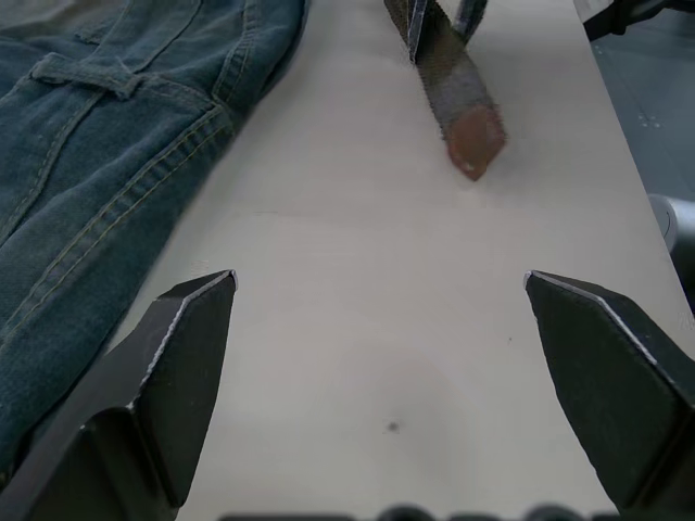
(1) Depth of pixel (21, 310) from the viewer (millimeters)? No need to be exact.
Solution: Pixel (21, 310) sits about 159 millimeters away.
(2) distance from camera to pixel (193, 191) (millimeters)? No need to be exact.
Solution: About 204 millimeters.
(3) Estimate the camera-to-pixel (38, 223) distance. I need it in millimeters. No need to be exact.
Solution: Depth: 178 millimeters.
